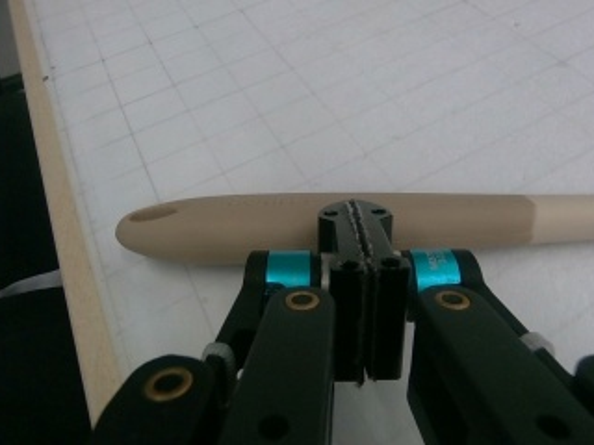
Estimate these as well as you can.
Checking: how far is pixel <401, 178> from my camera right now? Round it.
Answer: 5 inches or so.
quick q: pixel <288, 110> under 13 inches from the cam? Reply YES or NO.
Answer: YES
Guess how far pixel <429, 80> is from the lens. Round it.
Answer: 6 inches or so.
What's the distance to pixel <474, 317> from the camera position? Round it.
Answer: That's 2 inches.
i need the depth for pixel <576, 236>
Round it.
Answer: I'd say 4 inches.
